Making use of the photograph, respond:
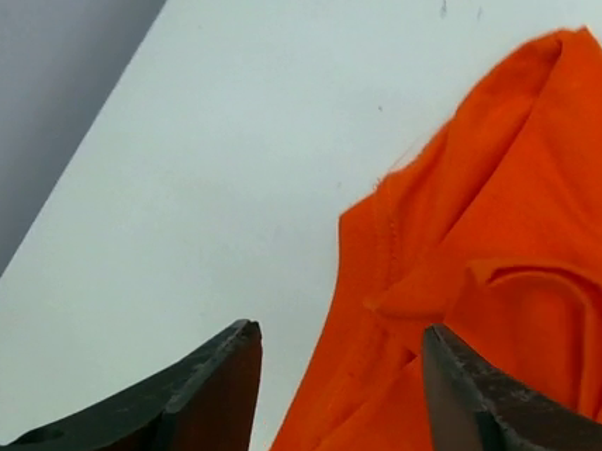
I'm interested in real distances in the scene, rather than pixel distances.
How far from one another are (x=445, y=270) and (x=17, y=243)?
33.1 centimetres

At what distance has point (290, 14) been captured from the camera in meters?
0.334

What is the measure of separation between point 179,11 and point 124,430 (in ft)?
1.141

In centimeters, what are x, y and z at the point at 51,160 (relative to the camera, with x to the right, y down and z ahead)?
(-17.6, -4.5, 41.4)

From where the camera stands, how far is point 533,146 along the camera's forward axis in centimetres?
23.2

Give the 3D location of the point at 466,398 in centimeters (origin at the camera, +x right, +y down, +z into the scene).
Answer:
(2.7, 2.9, 8.7)

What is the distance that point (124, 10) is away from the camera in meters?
0.401

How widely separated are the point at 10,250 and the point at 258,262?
0.227 metres

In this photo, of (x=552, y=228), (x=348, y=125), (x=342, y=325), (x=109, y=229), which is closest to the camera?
(x=552, y=228)

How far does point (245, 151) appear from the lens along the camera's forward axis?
12.69 inches

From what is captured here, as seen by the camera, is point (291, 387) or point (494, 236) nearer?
point (494, 236)

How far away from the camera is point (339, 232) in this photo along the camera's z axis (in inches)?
10.63

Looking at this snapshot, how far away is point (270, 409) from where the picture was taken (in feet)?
0.892

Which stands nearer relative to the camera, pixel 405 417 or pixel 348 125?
pixel 405 417

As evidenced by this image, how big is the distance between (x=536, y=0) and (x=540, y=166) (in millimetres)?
91

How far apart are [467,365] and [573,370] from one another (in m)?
0.123

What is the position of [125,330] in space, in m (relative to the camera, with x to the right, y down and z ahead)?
(-0.102, 0.062, 0.330)

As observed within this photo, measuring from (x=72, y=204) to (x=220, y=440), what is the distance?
30.5 cm

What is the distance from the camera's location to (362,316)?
0.258 m

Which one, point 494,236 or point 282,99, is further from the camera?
point 282,99

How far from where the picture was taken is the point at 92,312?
34.6cm

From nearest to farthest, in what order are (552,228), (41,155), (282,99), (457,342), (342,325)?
(457,342) → (552,228) → (342,325) → (282,99) → (41,155)

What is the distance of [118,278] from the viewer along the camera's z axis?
34.3 centimetres
